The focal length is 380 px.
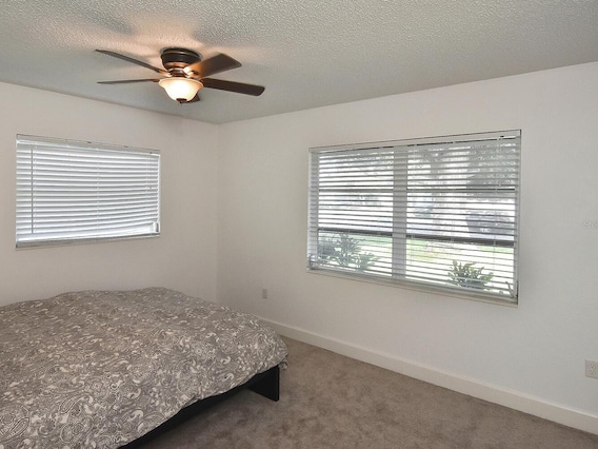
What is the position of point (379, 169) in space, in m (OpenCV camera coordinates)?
(0.73, -0.51, 3.46)

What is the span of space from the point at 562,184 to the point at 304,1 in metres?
2.11

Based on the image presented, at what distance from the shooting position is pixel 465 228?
2990 millimetres

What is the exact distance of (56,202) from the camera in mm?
3389

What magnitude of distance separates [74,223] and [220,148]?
1952mm

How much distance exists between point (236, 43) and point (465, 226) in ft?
7.03

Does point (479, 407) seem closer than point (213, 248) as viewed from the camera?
Yes

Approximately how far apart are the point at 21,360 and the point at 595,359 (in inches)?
139

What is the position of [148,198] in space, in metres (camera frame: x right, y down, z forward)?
(-1.66, -0.29, 4.12)

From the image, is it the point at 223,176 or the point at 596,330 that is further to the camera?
the point at 223,176

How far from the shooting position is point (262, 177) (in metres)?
4.35

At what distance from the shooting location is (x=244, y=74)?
281 centimetres

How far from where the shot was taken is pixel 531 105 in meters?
2.72

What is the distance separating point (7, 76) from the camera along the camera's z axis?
9.45 ft

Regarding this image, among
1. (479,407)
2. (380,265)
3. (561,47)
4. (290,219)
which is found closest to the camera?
(561,47)

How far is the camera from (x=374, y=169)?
3.49 m

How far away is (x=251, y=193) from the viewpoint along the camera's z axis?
14.7 feet

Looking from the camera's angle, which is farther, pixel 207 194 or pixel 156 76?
pixel 207 194

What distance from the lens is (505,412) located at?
2746 mm

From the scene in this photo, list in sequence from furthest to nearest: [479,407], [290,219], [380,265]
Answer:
[290,219] → [380,265] → [479,407]

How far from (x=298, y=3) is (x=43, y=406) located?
2209 millimetres

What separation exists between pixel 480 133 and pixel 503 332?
4.97ft

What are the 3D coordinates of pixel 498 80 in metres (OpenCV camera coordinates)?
(1.48, -1.07, 2.83)
